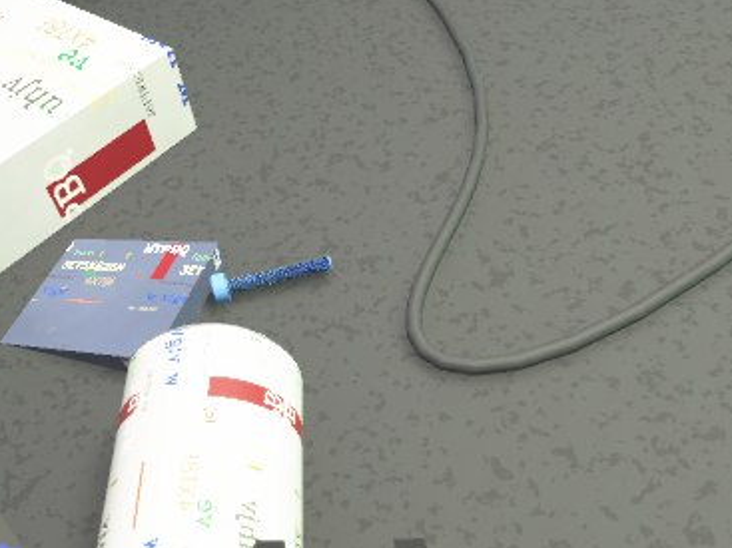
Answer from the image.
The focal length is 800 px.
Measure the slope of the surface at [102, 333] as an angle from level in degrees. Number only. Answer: 10
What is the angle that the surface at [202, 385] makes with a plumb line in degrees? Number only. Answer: 81
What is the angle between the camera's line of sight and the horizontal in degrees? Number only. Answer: 47
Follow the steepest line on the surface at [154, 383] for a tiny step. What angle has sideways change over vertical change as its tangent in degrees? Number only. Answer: 68
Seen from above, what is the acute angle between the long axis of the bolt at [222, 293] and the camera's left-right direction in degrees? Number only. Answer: 13
